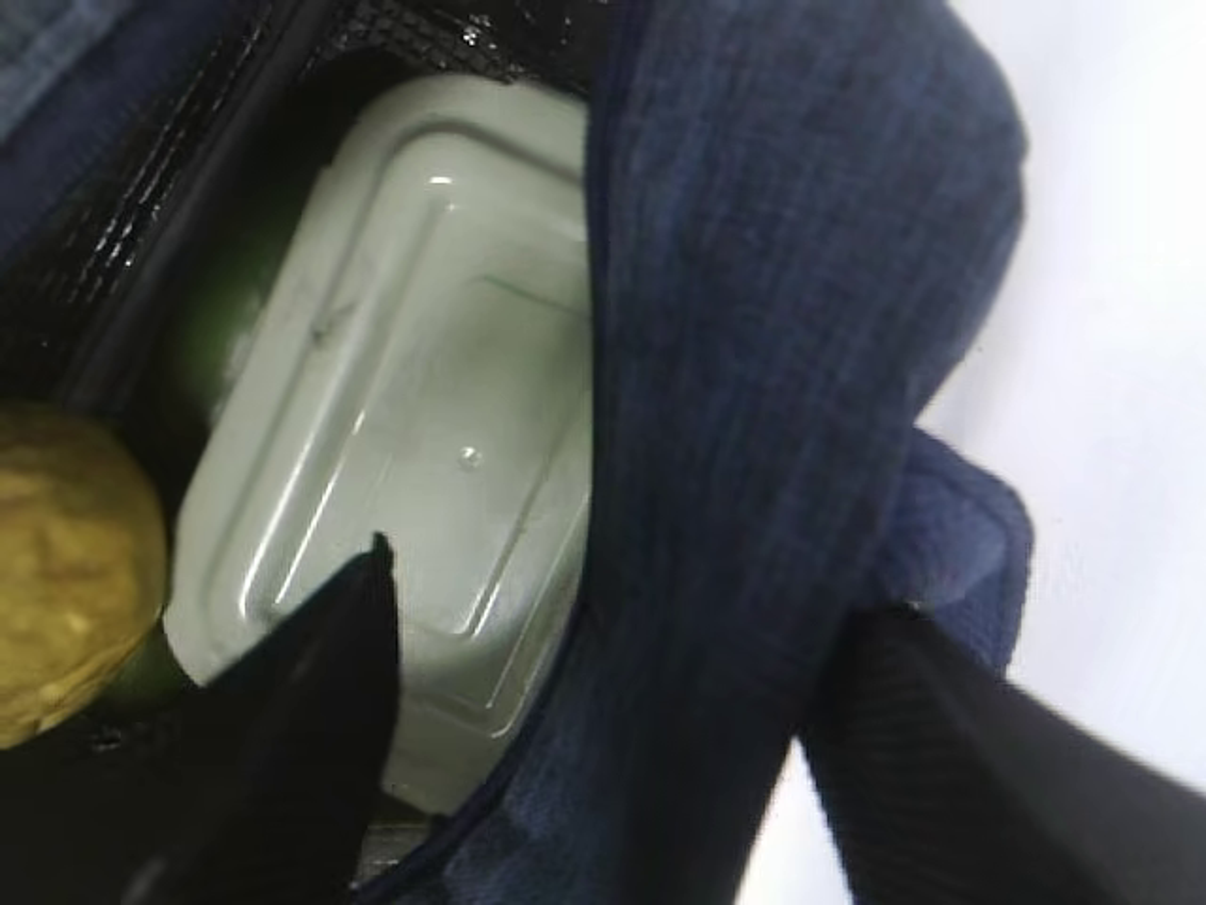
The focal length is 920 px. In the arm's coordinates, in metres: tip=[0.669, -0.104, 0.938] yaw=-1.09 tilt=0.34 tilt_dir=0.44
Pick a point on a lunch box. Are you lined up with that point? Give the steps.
Lunch box: pixel (417, 434)
Spot straight below the gripper: (588, 521)
Error right in the image ≈ -0.033 m
Error up in the image ≈ 0.017 m
Image right, in the arm's axes = (cos(yaw), sin(yaw)) = (cos(-1.09), sin(-1.09)) = (0.462, -0.887)
Image up, in the arm's axes = (-sin(yaw), cos(yaw)) = (0.887, 0.462)
Move = error right * image right + error up * image up = -0.033 * (0.462, -0.887) + 0.017 * (0.887, 0.462) = (0.000, 0.037) m
Goal = tip + move = (0.669, -0.104) + (0.000, 0.037) = (0.669, -0.067) m
Distance to move = sqrt(0.000^2 + 0.037^2) = 0.037 m
Lined up (within 0.02 m)? 0.037 >= 0.02, so no
